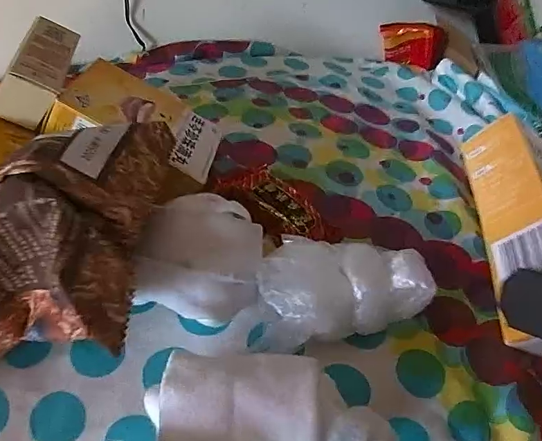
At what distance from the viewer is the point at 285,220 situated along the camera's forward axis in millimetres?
207

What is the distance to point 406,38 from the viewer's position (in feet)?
1.392

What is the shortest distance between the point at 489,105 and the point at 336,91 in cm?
13.7

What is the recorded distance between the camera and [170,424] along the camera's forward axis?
11.0 cm

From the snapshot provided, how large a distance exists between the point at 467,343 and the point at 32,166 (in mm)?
203

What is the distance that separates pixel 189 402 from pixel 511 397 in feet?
0.500

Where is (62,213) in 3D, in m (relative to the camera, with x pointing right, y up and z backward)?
(-0.061, 0.005, -0.115)

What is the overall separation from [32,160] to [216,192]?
109 mm

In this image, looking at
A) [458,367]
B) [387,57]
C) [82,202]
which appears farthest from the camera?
[387,57]

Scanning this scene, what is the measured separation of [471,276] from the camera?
0.220m

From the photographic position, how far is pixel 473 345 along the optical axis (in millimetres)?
190

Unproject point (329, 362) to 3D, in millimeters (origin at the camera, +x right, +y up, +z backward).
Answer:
(26, -60, -174)

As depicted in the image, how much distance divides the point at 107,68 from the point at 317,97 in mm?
183

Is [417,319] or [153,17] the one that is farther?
[153,17]

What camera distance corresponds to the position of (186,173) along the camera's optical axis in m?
0.204

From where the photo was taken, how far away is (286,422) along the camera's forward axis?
0.113m

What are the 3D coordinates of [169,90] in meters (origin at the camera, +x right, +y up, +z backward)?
(-0.078, 0.107, -0.325)

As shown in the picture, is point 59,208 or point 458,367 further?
point 458,367

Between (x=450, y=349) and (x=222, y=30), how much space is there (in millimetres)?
327

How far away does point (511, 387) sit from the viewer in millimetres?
171

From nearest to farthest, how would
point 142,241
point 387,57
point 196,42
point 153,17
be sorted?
point 142,241, point 153,17, point 196,42, point 387,57

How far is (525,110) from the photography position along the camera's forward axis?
34.8 cm
